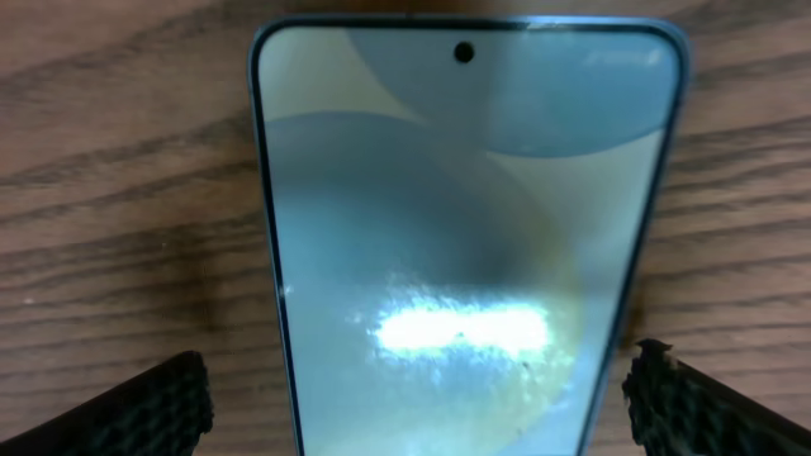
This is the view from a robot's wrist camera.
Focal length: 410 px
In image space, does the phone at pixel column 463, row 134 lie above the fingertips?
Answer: yes
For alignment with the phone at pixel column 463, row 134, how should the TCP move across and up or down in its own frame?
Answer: right: 1.1 centimeters; up: 5.5 centimeters
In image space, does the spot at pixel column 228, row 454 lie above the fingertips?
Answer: no
